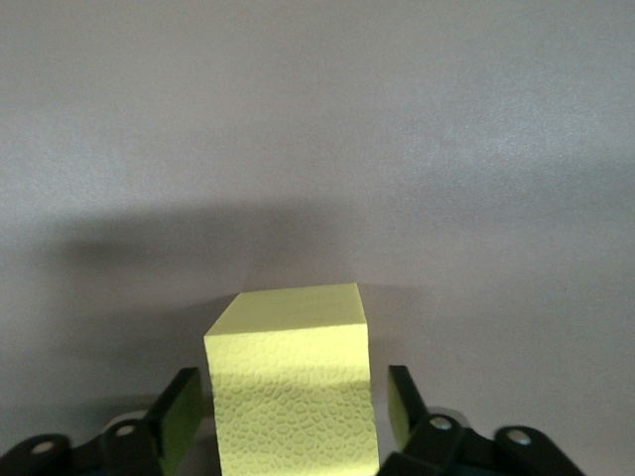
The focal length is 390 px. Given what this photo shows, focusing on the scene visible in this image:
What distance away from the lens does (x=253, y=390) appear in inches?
5.32

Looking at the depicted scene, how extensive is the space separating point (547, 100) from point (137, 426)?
0.214 metres

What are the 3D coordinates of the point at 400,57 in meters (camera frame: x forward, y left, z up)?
(0.181, -0.038, 0.087)

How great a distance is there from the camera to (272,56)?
0.183m

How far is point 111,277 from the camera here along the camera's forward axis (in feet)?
0.653

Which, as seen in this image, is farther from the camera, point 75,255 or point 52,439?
point 75,255

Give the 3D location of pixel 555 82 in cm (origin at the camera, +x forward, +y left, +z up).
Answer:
(18.1, -11.2, 7.5)

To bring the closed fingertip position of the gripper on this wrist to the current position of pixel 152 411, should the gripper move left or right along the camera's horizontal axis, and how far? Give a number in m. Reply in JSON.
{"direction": "left", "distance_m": 0.041}

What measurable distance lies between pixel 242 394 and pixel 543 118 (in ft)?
0.599

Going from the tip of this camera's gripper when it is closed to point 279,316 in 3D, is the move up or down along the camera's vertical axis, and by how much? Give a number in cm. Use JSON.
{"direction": "up", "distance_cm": 3.0}

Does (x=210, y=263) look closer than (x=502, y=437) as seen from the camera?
No

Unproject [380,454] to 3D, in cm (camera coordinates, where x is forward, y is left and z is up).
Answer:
(20.9, -3.3, -11.8)

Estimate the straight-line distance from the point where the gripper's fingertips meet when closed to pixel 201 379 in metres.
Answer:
0.067

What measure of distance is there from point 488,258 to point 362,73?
11.0cm

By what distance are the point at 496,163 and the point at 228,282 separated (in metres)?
0.146

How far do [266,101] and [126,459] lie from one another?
6.06 inches

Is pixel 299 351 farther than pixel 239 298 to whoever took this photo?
No

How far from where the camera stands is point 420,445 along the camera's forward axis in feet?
0.321

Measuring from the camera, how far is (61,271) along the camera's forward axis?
0.200 meters

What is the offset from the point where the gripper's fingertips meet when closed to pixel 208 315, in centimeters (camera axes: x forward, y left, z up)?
(3.6, 4.7, 2.0)

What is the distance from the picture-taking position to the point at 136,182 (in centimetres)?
19.3

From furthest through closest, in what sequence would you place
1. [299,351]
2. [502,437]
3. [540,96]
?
[540,96] → [299,351] → [502,437]

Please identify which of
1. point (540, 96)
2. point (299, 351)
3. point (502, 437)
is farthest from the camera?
point (540, 96)

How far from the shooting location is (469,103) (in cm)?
18.3

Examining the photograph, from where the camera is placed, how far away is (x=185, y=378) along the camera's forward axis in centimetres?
14.0

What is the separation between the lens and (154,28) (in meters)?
0.183

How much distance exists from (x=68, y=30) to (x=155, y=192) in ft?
0.285
